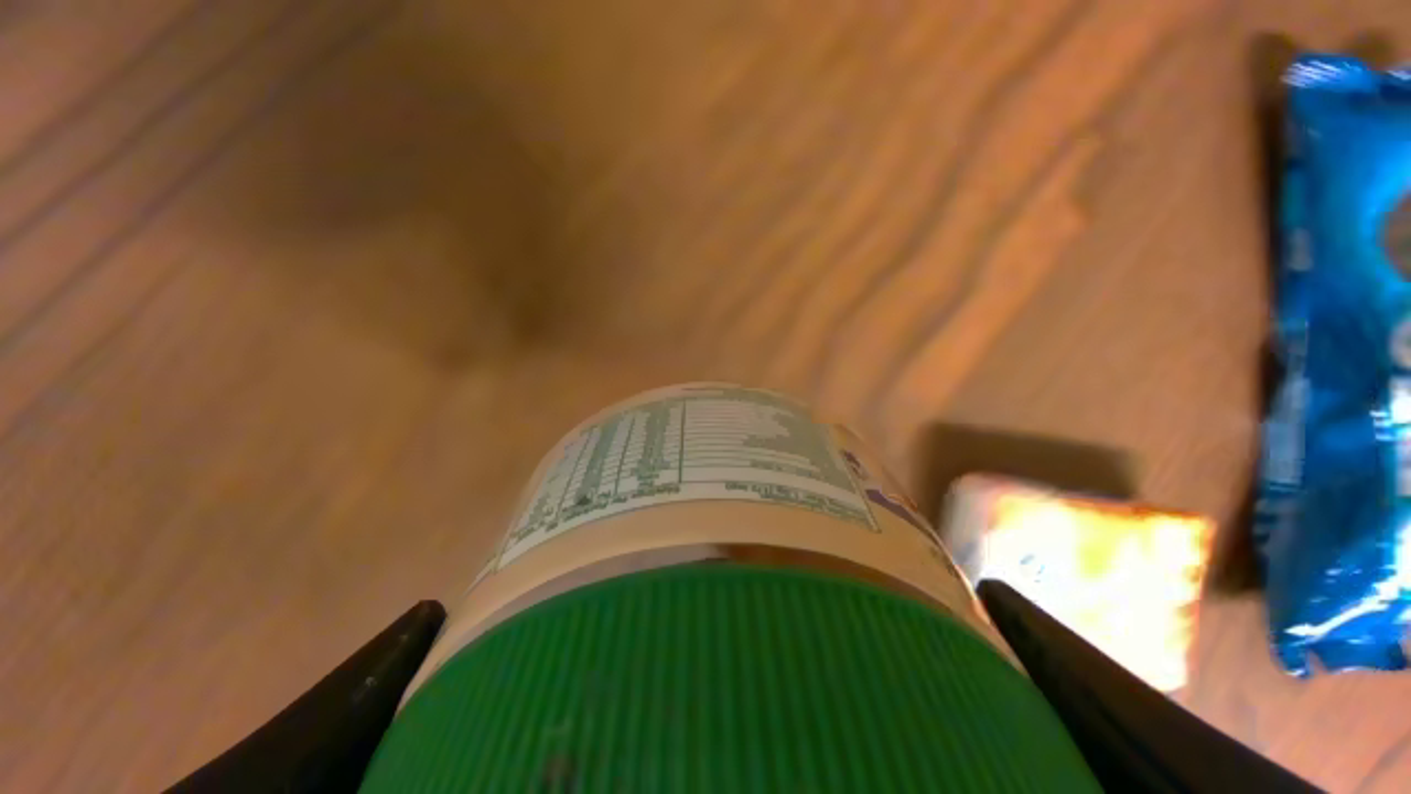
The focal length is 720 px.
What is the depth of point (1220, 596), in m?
0.246
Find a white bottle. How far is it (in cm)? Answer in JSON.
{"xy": [706, 497], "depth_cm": 7.1}
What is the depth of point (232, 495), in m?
0.190
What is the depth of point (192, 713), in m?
0.192
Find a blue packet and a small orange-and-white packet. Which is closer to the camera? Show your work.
Blue packet: at (1345, 351), depth ≈ 22.0 cm
Small orange-and-white packet: at (1083, 561), depth ≈ 19.8 cm
Comparison: 19.8 < 22.0
Answer: small orange-and-white packet
